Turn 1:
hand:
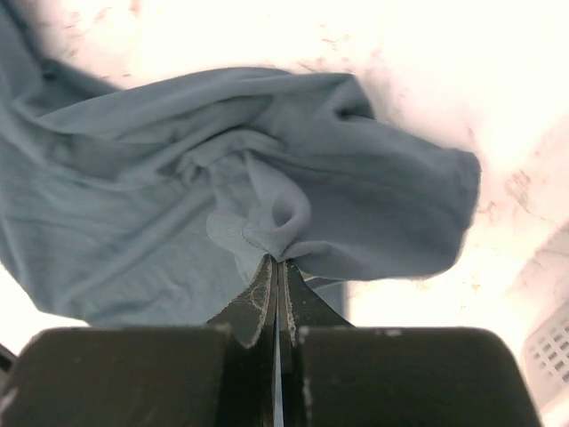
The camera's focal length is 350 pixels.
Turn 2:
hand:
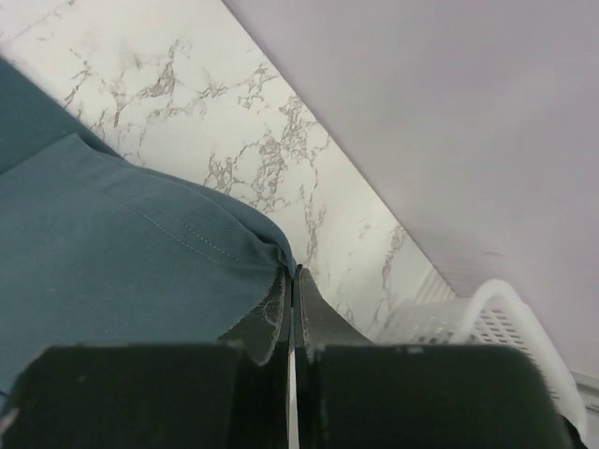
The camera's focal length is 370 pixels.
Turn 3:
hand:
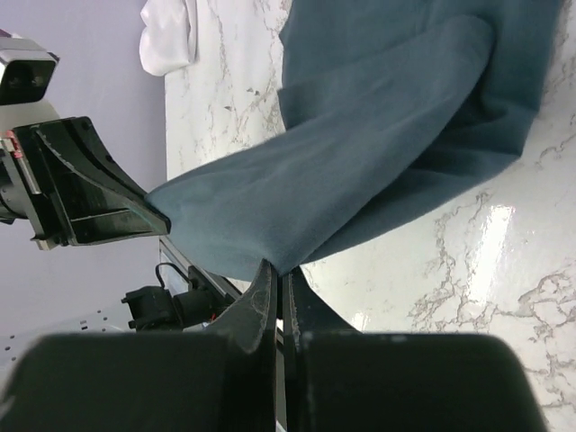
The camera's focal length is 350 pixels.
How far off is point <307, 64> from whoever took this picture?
35.5 cm

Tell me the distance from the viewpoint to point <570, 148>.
20.2 cm

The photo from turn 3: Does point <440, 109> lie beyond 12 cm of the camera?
Yep

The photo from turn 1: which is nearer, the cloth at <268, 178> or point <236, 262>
The cloth at <268, 178>

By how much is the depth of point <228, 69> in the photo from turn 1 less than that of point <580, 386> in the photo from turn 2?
13.1 cm

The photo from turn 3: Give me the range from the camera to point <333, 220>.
14.5 cm

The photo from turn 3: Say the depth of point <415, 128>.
20.0 cm

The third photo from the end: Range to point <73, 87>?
32.3 cm

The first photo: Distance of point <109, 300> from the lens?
37.4 cm

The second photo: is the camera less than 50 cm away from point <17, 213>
Yep

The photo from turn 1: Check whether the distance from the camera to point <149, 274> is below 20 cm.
Nope

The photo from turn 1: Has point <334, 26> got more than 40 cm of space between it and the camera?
Nope

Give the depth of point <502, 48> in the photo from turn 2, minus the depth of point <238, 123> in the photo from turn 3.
-31.1 cm

